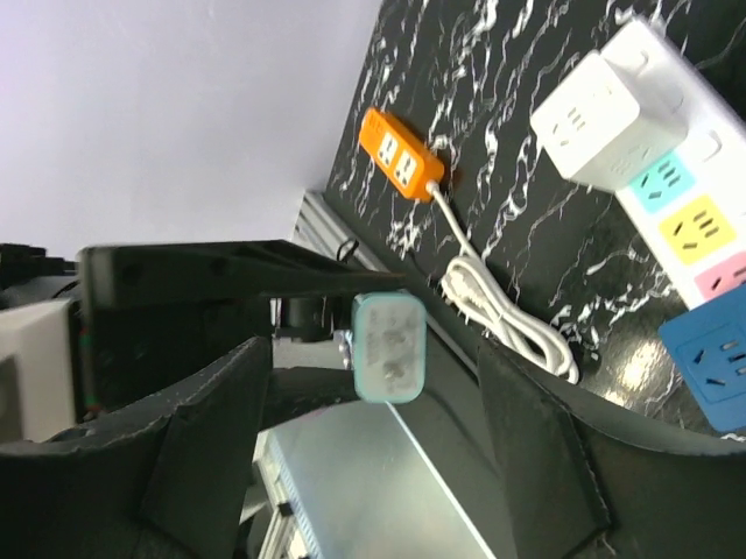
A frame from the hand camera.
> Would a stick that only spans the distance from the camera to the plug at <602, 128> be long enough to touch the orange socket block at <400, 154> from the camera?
no
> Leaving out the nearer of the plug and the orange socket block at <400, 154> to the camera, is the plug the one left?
no
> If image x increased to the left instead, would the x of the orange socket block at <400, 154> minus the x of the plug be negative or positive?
positive
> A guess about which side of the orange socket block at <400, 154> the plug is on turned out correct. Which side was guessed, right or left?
right
